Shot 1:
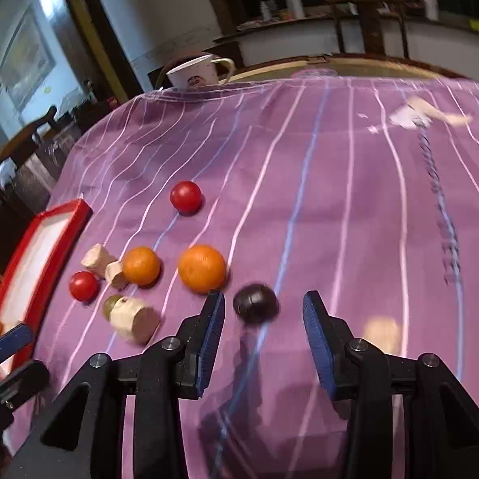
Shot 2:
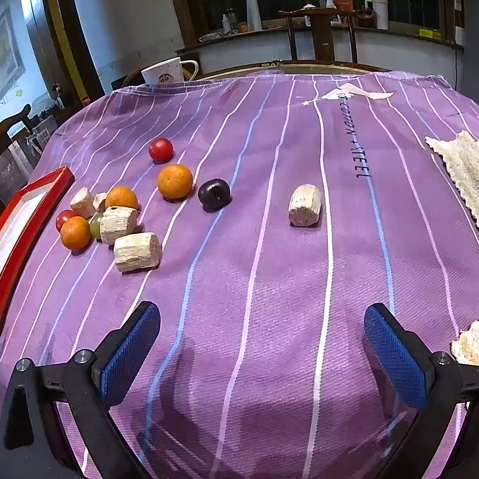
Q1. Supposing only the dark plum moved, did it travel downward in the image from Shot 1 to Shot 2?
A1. no

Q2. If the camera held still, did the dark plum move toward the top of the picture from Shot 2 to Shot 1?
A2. no

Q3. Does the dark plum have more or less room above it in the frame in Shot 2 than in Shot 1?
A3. less

